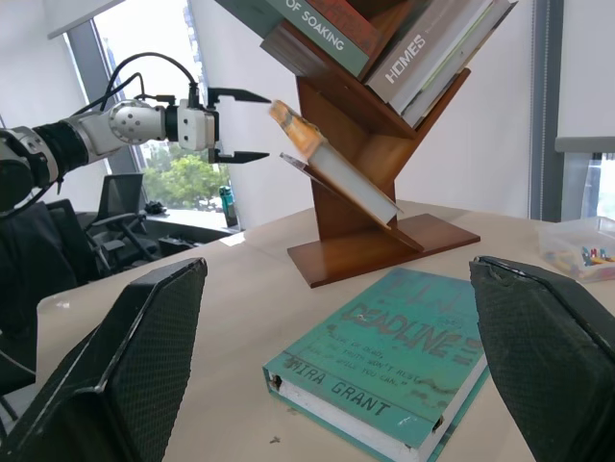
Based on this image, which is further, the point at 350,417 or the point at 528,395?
the point at 350,417

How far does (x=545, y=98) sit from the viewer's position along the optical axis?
79.6cm

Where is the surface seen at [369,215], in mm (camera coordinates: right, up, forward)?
(84, 24, 484)

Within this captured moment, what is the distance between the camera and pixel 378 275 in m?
0.562

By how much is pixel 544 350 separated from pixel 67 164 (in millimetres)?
541

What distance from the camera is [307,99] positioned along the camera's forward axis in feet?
2.132

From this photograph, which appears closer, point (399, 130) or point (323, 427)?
point (323, 427)

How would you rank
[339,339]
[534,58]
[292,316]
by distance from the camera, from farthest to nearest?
[534,58], [292,316], [339,339]

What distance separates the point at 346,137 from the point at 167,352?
645 millimetres

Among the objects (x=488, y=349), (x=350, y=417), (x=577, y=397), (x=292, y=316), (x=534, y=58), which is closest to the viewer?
(x=577, y=397)

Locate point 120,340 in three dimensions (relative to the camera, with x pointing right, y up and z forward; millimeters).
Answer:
(-31, -18, 63)

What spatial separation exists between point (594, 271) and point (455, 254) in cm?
17.7

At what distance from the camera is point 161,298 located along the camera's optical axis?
0.245ft

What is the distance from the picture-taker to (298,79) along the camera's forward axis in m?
0.640

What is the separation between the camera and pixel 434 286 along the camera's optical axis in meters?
0.454

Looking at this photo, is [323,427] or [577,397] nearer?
[577,397]

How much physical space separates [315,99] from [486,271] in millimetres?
610

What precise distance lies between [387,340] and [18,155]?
451 millimetres

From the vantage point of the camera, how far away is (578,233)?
0.521 metres

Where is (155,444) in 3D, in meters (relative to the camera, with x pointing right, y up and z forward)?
(-0.027, -0.039, 0.068)

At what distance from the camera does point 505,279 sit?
0.276 ft

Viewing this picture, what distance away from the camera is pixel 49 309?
0.677 m

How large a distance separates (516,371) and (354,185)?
0.392 meters
